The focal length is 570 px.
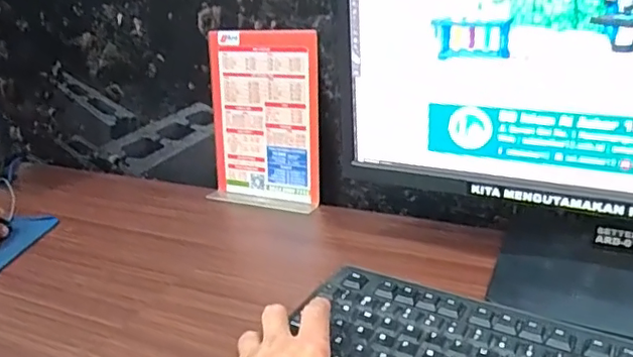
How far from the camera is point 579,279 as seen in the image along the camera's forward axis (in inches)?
20.37

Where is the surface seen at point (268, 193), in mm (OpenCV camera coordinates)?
(-63, 19, 748)

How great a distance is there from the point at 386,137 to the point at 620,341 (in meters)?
0.26

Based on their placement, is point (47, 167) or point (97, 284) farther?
point (47, 167)

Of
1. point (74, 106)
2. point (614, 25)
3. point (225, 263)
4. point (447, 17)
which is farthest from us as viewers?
point (74, 106)

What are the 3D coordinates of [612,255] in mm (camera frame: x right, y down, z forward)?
(273, 71, 542)

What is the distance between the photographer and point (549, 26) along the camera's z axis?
45.8 cm

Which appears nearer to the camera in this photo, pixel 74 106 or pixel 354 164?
pixel 354 164

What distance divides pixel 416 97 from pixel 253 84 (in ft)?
0.84

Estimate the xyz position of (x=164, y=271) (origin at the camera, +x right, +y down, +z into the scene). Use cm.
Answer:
(-16.1, 9.9, 60.0)

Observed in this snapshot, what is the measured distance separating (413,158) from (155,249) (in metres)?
0.30

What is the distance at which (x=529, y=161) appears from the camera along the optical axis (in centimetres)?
50.2

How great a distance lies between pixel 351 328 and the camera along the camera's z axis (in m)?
0.45

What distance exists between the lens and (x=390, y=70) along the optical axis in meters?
0.53

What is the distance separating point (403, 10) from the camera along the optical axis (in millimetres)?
508

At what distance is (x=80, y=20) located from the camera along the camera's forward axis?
82.4 cm

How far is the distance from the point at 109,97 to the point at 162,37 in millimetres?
152

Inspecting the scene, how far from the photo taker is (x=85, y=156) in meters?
0.93

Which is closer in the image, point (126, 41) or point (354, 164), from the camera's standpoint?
point (354, 164)

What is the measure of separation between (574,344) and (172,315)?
34.0 centimetres

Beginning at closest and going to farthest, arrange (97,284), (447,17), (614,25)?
(614,25) < (447,17) < (97,284)

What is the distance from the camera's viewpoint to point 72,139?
0.92 m

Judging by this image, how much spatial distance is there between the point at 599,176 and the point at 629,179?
21mm
